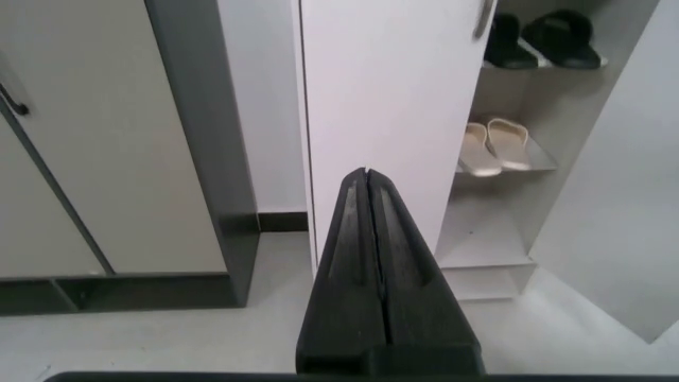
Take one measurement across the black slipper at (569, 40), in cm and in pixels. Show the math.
Physical span ≈ 8.7 cm
Edges: (537, 50), (591, 35)
Span in the image = √((591 - 537)² + (50 - 35)²) = 56 px
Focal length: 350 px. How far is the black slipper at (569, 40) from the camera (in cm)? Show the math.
Distance = focal length · physical span / span in the image = 350 · 8.7 / 56 = 54.4 cm
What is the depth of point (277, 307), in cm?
82.4
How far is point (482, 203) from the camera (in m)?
0.871
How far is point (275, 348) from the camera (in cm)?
75.1
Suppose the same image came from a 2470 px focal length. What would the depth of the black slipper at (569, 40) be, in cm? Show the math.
Distance = focal length · physical span / span in the image = 2470 · 8.7 / 56 = 383.7 cm
